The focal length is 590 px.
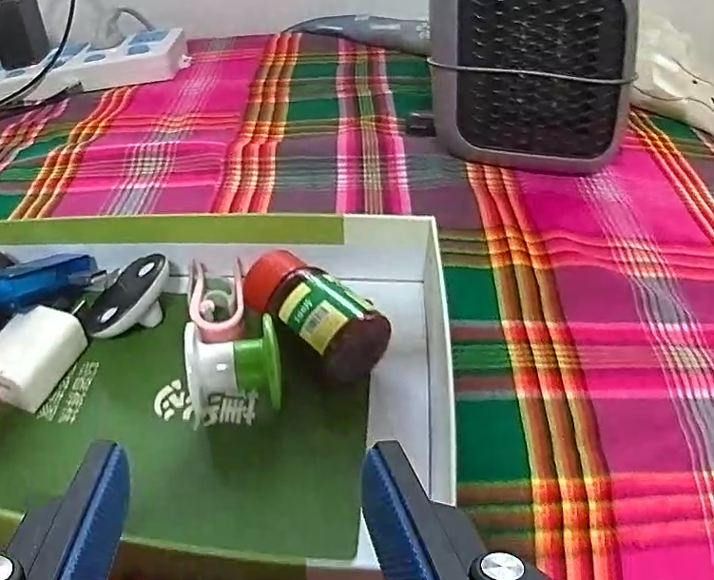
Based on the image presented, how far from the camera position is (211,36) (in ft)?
1.768

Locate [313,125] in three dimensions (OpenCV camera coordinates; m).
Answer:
(-0.026, -0.108, 0.374)

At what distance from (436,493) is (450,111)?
21.3 cm

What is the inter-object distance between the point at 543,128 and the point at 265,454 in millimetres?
223

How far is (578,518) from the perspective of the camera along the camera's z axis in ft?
0.572

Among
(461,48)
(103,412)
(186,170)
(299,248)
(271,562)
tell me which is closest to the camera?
(271,562)

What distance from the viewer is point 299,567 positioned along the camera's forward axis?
5.19 inches

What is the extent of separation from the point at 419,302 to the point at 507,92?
130 mm

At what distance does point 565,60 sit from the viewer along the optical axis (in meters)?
0.275

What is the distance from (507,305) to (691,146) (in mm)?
246

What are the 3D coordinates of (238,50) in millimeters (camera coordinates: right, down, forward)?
(-100, -217, 490)

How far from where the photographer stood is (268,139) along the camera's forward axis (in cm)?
35.8

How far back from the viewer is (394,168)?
1.069 feet

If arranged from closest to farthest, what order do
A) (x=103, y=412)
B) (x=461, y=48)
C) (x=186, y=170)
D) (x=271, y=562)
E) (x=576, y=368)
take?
(x=271, y=562) < (x=103, y=412) < (x=576, y=368) < (x=461, y=48) < (x=186, y=170)

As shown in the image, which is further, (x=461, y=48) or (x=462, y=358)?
(x=461, y=48)

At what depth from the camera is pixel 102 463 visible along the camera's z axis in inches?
3.88

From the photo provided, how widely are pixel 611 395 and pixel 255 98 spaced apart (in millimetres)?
317

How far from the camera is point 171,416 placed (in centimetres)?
20.1

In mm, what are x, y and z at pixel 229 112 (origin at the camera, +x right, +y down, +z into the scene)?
(-86, -126, 392)

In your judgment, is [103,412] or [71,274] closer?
[103,412]

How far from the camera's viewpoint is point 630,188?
0.322 metres

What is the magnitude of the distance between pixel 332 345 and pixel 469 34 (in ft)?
0.603

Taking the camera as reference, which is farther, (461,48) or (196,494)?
(461,48)
